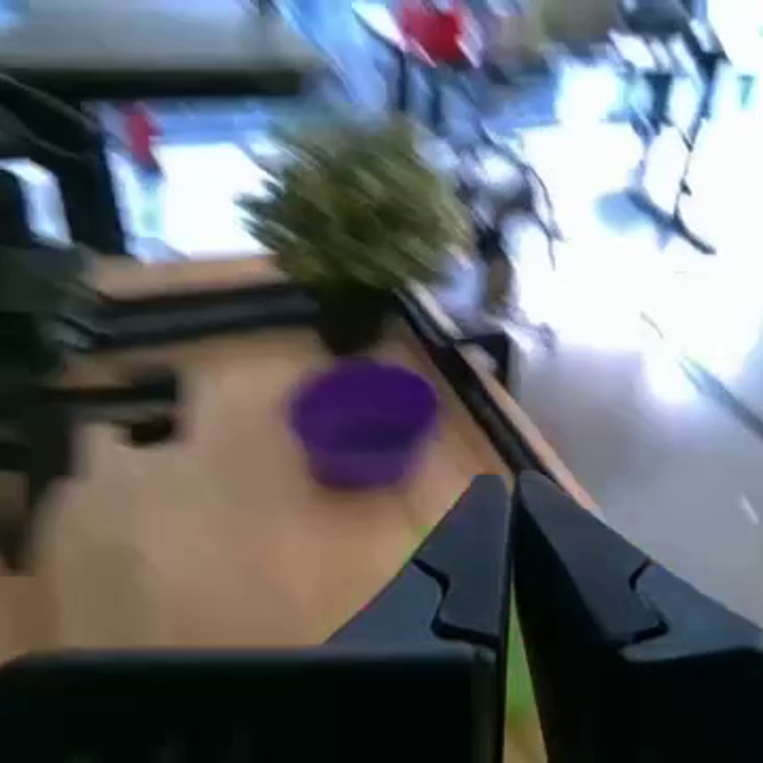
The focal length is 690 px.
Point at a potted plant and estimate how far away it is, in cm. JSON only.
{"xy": [359, 225], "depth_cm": 53.8}
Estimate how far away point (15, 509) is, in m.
0.31
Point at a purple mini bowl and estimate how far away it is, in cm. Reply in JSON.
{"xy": [363, 410], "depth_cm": 56.6}
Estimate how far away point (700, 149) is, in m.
3.00
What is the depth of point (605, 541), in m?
0.08
